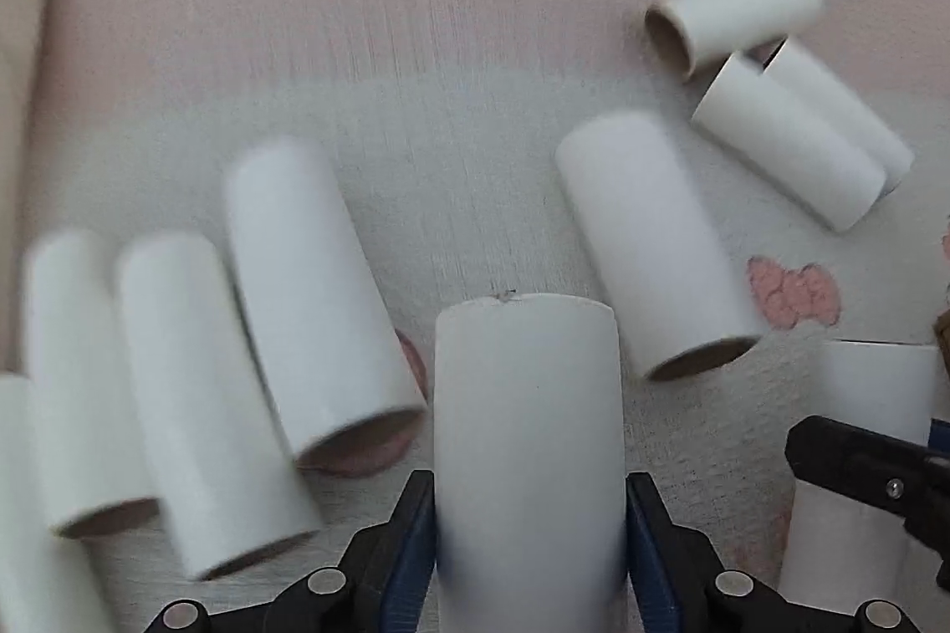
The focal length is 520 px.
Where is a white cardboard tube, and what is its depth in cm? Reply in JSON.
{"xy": [528, 406], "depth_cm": 9.7}
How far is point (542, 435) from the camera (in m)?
0.096
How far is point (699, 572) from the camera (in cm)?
7.9
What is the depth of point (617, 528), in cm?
10.0
